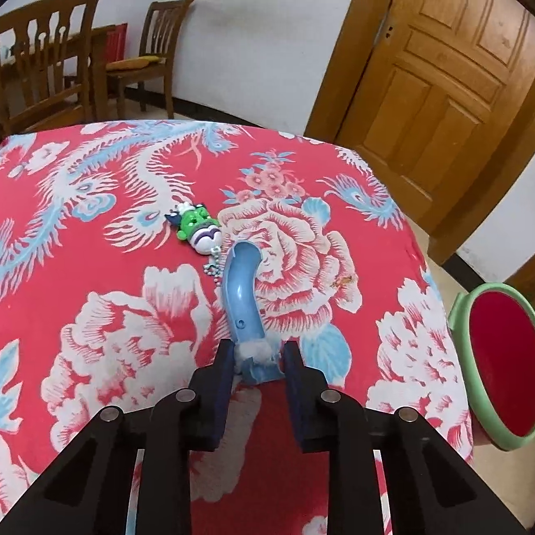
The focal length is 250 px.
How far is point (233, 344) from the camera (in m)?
0.120
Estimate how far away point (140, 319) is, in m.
0.129
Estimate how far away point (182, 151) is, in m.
0.227
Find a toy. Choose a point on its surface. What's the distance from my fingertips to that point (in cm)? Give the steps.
Where the fingertips would meet: pixel (260, 347), depth ~ 13.1 cm
Toy: pixel (196, 227), depth ~ 15.2 cm
Ahead = object depth - fingertip depth = 15.2 - 13.1 = 2.1 cm
Right of the fingertips ~ -3.9 cm
Down from the fingertips ~ -6.8 cm
Distance = sqrt(ahead**2 + right**2 + down**2) = sqrt(2.1**2 + (-3.9)**2 + (-6.8)**2) = 8.1 cm
